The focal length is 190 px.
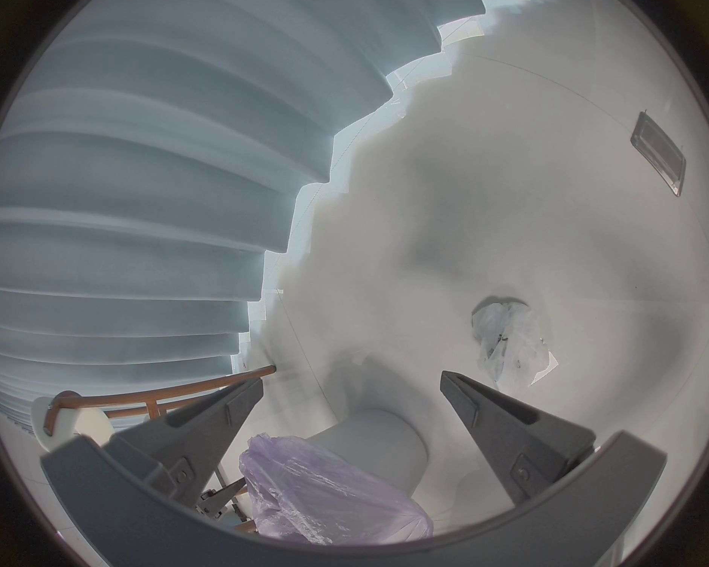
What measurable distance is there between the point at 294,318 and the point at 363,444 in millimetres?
367

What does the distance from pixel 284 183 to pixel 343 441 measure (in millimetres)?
541

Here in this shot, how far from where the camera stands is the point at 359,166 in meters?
0.40

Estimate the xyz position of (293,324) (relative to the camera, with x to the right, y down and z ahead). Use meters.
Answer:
(-0.170, 0.113, 0.523)

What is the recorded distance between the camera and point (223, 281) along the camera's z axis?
48.7 centimetres

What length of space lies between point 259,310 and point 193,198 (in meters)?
0.45

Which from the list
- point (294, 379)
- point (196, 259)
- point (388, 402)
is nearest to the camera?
point (388, 402)

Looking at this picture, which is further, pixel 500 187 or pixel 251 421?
pixel 251 421

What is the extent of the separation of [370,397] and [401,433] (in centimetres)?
9.6

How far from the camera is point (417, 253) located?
0.31 meters

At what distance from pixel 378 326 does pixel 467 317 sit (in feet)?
0.51

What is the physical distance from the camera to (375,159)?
1.211 ft

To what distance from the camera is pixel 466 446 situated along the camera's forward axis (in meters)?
0.23

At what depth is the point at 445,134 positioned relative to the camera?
27.3cm

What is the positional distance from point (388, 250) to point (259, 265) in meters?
0.42

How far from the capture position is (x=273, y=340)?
1.951 ft

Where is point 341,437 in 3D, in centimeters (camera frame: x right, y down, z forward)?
(-1.9, 22.4, 23.9)

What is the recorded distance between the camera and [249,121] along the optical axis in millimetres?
251

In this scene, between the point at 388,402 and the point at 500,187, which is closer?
the point at 500,187

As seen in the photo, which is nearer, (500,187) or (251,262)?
(500,187)

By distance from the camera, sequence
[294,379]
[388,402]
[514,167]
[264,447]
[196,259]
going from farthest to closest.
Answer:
[294,379] > [196,259] > [388,402] > [514,167] > [264,447]

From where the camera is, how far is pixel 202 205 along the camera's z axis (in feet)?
1.05

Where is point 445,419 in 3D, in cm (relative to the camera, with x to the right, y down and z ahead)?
(14.6, 21.7, 25.5)
